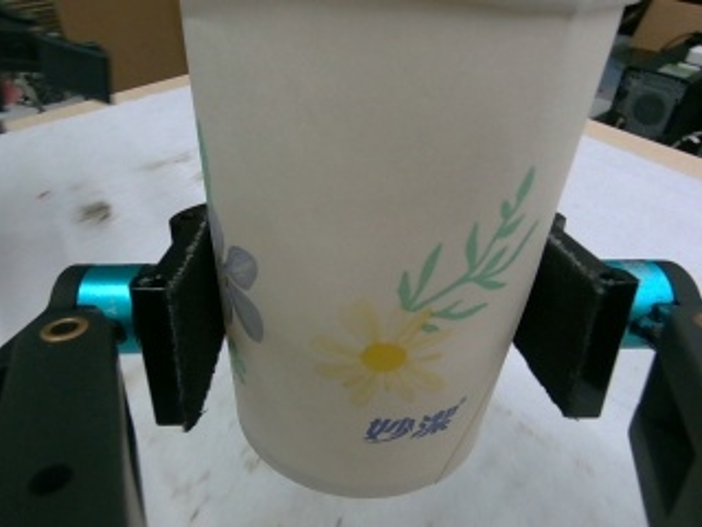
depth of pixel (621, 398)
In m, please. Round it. 0.20 m
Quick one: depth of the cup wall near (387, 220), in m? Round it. 0.06 m
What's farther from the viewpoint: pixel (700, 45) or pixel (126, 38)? pixel (126, 38)
